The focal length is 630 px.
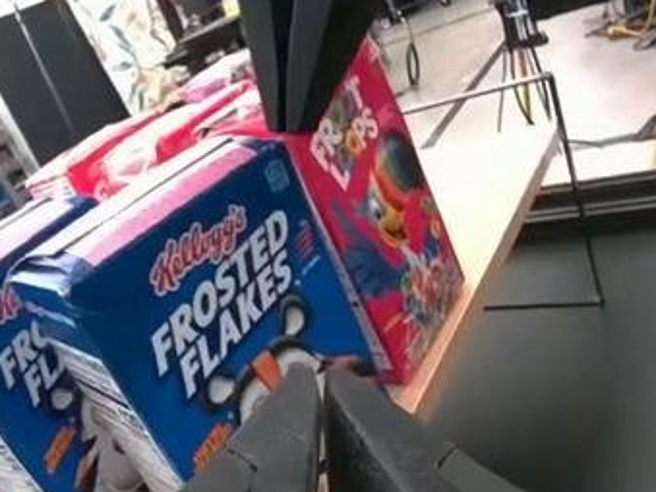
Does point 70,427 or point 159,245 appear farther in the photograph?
point 70,427

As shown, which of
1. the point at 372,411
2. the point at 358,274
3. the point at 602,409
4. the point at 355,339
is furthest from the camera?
the point at 602,409

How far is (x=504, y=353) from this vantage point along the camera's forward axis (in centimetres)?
47.5

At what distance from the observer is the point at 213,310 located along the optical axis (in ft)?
0.542

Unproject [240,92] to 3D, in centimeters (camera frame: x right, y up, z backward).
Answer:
(-3.8, 6.5, -27.0)

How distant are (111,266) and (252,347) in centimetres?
5.0

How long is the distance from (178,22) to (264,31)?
438.3cm

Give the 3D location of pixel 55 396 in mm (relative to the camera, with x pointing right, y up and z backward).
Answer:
(-84, -46, -183)

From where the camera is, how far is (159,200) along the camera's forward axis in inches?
6.32

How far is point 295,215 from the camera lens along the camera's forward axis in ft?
0.600

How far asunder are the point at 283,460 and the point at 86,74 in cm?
547.7

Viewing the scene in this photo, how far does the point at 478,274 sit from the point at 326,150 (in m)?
0.117

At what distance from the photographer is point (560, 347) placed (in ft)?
1.502

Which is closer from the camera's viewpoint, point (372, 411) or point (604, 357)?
point (372, 411)

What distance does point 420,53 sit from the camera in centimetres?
481.8

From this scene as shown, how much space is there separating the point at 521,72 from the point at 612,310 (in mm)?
719

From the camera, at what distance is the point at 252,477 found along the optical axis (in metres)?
0.064

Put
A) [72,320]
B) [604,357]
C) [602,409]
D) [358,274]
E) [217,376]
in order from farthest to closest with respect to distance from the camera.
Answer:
[604,357], [602,409], [358,274], [217,376], [72,320]

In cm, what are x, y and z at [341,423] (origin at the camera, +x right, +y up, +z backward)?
(0.2, -2.4, -8.5)

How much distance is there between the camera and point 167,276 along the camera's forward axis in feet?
0.504

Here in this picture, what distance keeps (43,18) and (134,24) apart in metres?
0.709

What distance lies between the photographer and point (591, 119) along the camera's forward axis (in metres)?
2.884

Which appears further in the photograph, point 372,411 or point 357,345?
point 357,345
